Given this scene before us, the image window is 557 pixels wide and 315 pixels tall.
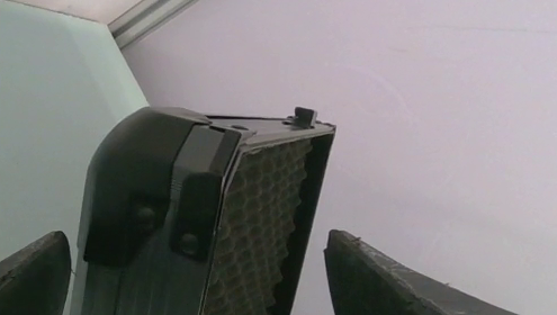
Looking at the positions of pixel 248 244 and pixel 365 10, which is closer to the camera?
pixel 248 244

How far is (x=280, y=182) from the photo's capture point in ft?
1.044

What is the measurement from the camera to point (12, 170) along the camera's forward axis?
0.300 meters

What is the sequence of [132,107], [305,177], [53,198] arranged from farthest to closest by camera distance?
[132,107]
[305,177]
[53,198]

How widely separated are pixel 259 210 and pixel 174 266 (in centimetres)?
15.4

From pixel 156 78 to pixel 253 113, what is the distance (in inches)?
5.25

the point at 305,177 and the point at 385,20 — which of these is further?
the point at 385,20

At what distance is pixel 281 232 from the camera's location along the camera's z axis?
1.307ft

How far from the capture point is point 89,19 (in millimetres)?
531

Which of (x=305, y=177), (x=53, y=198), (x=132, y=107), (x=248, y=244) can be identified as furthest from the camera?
(x=132, y=107)

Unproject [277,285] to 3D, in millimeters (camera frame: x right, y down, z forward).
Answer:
(-2, 121, 456)

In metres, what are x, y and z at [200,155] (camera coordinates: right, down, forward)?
(-0.022, 0.000, 0.131)

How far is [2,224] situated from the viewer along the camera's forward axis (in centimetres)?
27.1

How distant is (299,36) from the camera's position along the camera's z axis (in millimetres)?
580

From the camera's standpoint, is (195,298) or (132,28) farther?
(132,28)

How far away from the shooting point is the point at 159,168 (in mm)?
130

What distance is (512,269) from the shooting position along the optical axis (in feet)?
1.912

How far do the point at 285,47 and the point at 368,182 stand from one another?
0.187 meters

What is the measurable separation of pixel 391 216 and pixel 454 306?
51.3cm

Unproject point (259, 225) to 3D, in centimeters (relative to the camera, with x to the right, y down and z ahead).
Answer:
(-1.3, 4.2, 30.0)

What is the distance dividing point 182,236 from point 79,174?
27.4 cm

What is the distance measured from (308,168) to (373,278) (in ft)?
1.003

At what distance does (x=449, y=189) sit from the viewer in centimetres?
58.1
